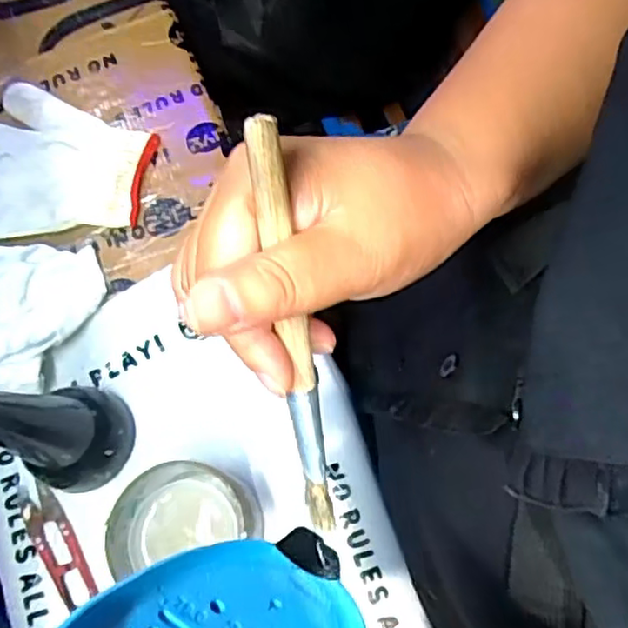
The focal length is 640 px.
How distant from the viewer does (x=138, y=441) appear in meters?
0.459

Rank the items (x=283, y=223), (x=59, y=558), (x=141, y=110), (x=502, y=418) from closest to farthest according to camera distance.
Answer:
1. (x=283, y=223)
2. (x=502, y=418)
3. (x=59, y=558)
4. (x=141, y=110)

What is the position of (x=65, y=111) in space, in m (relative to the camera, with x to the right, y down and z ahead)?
(-0.203, -0.167, 0.545)

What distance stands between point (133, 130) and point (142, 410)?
0.230m

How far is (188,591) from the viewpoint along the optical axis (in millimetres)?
215

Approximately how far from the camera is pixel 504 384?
274 millimetres

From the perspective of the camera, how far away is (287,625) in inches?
8.76

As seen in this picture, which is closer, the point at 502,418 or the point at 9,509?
the point at 502,418

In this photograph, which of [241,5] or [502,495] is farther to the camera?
[241,5]

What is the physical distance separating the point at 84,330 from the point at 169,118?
189mm

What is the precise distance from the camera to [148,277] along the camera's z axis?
19.56 inches

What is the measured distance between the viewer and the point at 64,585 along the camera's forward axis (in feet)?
1.397

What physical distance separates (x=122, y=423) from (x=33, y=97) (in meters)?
0.295

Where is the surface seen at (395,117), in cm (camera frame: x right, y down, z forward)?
(10.3, -24.6, 79.7)

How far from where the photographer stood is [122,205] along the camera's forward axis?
51.0 cm

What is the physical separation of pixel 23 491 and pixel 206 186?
0.258 metres

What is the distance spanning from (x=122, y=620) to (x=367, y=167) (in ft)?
0.521

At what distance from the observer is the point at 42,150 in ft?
1.736

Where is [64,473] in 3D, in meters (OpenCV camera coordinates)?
(-0.158, 0.102, 0.424)

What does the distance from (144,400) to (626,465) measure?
356mm

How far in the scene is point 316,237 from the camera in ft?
0.649

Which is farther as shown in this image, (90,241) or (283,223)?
(90,241)

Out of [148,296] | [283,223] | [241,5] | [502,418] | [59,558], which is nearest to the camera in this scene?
[283,223]
